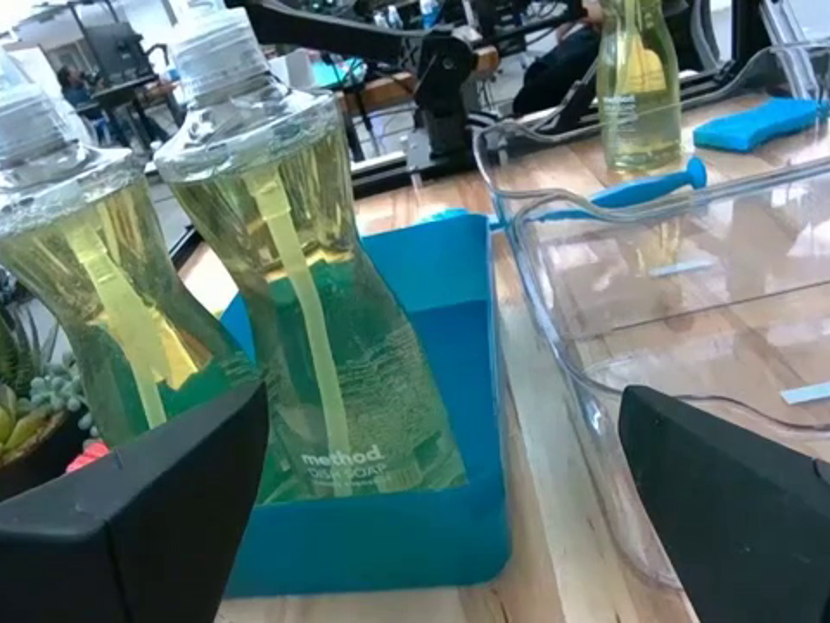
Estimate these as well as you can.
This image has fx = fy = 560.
Q1. Someone wants to drag the tray seen at column 398, row 539 to the soap bottle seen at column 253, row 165. Do they drag it right or left in the picture?
A1. Left

Q2. what vertical direction in the picture gets the gripper away from the soap bottle, down or up?
A2. Down

Q3. In the picture, does the path from the soap bottle to the tray seen at column 398, row 539 go down or up?
A3. Down

